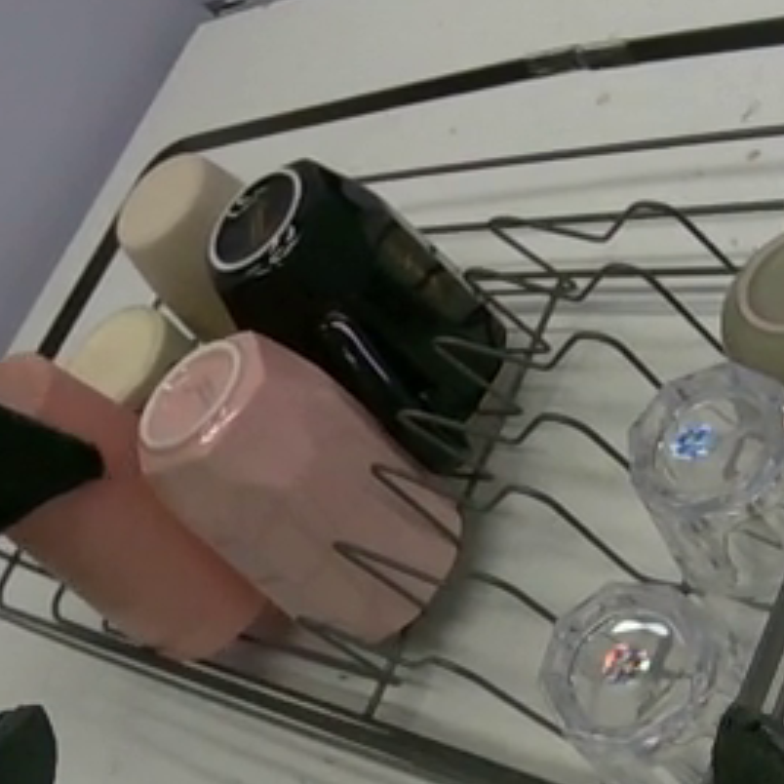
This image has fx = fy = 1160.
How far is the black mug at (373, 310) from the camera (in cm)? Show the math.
True size ≈ 12.5 cm
Endpoints: (231, 205), (487, 394)
Apparent size = √((487 − 231)² + (394 − 205)²) = 318 px
Distance from the camera = focal length × true size ÷ apparent size = 1160 × 12.5 ÷ 318 = 45.6 cm
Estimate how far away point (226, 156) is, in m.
0.768
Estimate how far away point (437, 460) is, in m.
0.452
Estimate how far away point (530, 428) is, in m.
0.475
